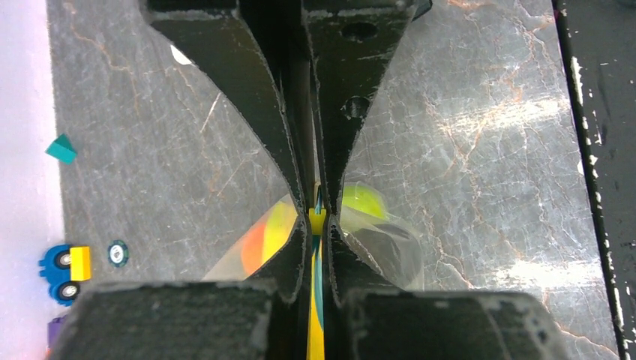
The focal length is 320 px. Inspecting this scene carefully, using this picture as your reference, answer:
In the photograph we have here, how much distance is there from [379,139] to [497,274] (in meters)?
0.18

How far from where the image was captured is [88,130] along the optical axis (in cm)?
50.6

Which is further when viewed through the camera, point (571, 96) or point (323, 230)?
point (571, 96)

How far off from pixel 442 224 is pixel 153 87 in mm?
426

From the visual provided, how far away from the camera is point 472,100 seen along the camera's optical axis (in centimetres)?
32.1

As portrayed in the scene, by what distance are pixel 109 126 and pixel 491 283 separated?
552 mm

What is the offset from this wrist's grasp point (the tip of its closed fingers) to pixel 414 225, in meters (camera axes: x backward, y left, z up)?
(-0.188, -0.097, -0.028)

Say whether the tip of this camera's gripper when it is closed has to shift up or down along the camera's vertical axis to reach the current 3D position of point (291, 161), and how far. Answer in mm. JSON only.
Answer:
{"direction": "up", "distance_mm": 26}

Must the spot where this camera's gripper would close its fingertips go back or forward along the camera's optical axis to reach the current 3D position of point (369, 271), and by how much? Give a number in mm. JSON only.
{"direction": "back", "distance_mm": 65}

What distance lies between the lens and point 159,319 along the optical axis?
0.03 metres

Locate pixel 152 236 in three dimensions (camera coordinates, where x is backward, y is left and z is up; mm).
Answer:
(-457, 241, -79)

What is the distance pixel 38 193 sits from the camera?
20.40 inches

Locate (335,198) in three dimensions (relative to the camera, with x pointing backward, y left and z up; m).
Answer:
(-0.137, -0.005, -0.007)

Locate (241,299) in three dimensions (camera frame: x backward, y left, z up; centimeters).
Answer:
(-3.2, 0.8, -1.2)

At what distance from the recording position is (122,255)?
0.47m

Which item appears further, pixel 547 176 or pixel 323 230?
pixel 547 176

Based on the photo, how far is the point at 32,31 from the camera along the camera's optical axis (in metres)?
0.54

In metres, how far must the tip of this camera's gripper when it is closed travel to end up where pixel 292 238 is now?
0.04

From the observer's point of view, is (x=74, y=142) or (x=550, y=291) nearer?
(x=550, y=291)

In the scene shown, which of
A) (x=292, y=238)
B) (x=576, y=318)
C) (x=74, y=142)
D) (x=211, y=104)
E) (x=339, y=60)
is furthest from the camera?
(x=74, y=142)

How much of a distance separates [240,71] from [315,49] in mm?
21

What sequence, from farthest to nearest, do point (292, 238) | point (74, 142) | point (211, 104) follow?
1. point (74, 142)
2. point (211, 104)
3. point (292, 238)

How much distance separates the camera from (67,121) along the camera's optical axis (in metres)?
0.52

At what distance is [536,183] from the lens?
0.30 metres

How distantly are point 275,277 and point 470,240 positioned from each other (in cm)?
28.8

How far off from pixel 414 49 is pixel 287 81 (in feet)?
0.93

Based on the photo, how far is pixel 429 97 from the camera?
0.34 meters
